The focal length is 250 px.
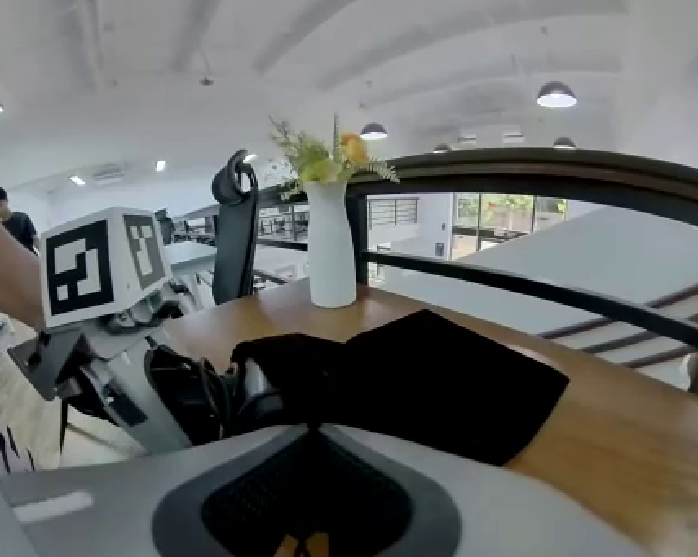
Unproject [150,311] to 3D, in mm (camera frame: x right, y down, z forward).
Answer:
(-151, 23, 152)

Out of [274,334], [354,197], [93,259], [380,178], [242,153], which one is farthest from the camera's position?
[242,153]

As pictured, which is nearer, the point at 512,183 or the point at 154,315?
the point at 154,315

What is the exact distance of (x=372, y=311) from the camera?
18.92 inches

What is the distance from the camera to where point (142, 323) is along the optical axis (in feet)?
0.46

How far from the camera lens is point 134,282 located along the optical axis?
11.9 centimetres

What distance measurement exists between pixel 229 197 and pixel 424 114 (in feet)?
17.01

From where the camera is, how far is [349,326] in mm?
423

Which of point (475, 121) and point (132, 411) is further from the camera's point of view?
point (475, 121)

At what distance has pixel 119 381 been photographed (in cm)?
10.8

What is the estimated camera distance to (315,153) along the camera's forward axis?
412mm

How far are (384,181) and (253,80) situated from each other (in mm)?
4252

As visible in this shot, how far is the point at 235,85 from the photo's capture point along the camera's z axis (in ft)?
10.38

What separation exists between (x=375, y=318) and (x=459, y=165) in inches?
13.34

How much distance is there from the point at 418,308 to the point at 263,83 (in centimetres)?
456.6

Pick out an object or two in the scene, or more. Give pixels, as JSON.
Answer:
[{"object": "bag", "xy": [452, 370]}]

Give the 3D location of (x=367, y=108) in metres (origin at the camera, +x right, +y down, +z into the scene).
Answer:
(0.428, -3.308, 4.406)

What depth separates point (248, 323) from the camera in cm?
43.8
